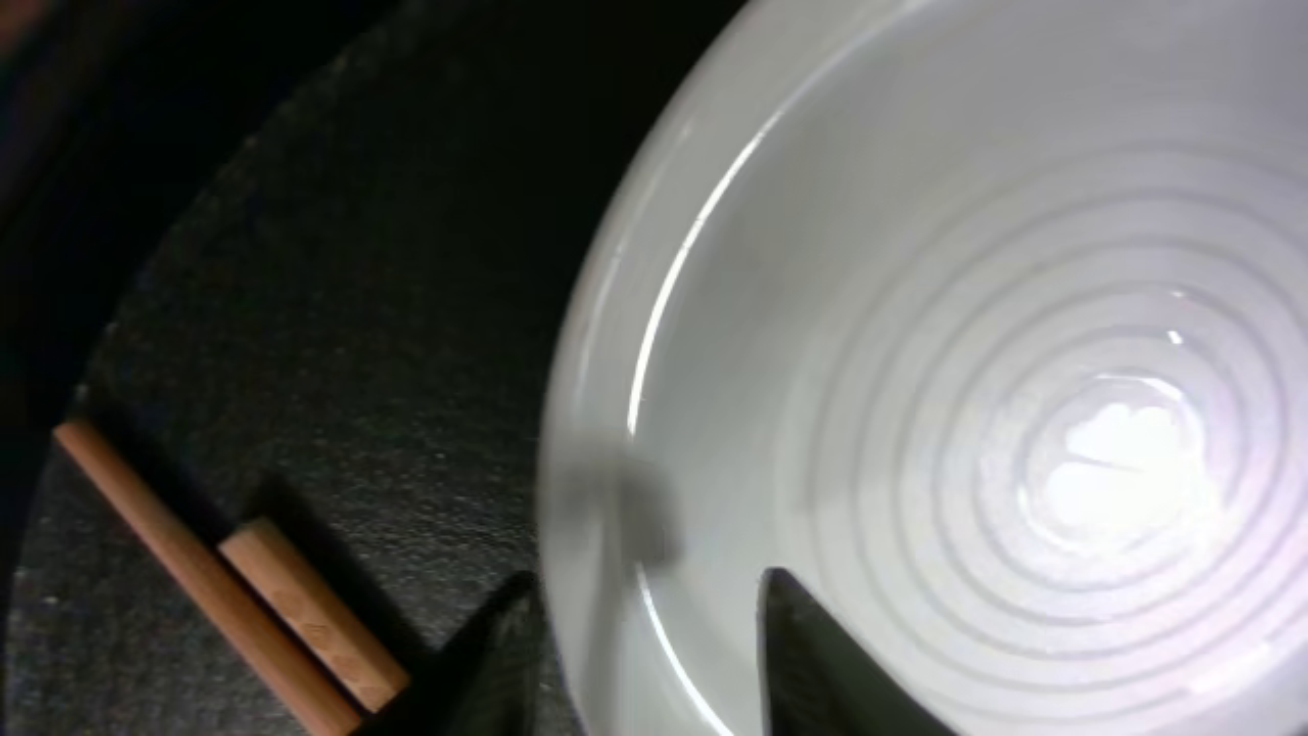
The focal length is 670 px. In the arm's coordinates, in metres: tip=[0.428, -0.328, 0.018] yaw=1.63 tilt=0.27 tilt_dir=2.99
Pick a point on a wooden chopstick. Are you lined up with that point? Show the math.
Wooden chopstick: at (278, 661)
Spot straight below the gripper: (643, 546)
Offset right in the image: about -0.061 m
Offset up in the image: about -0.018 m
Image right, in the arm's axes = (cos(yaw), sin(yaw)) = (cos(1.63), sin(1.63)) = (-0.059, 0.998)
Image up, in the arm's axes = (-sin(yaw), cos(yaw)) = (-0.998, -0.059)
Move = offset right * image right + offset up * image up = -0.061 * (-0.059, 0.998) + (-0.018) * (-0.998, -0.059) = (0.022, -0.060) m
Target = tip + move = (0.428, -0.328) + (0.022, -0.060) = (0.450, -0.388) m
Distance to move = sqrt(0.022^2 + (-0.060)^2) = 0.064 m
Lined up (within 0.02 m)? 0.064 >= 0.02, so no
